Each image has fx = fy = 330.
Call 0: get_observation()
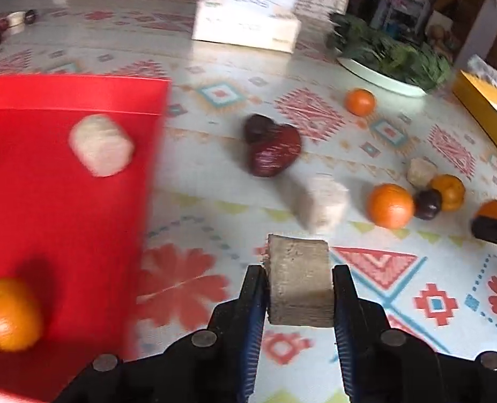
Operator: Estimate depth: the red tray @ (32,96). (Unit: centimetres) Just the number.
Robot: 23.8
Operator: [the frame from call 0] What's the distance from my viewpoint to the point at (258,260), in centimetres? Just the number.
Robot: 19.4
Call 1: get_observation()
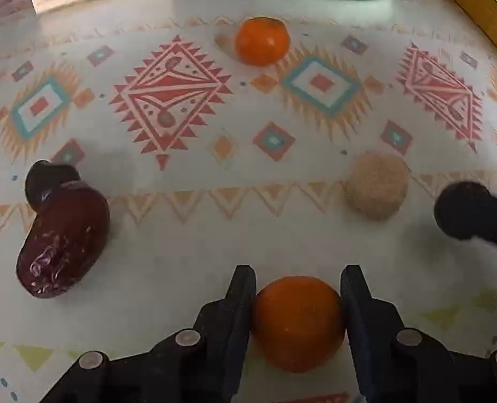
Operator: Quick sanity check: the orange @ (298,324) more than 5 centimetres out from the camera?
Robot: Yes.
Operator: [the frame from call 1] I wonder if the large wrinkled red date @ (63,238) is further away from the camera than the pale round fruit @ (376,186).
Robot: No.
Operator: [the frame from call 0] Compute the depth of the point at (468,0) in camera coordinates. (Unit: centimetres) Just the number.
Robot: 241.4
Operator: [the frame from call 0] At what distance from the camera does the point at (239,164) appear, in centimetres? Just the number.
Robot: 25.0
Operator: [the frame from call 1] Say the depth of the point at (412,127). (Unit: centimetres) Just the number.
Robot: 17.9
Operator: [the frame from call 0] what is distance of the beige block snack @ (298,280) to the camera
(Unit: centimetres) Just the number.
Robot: 11.0
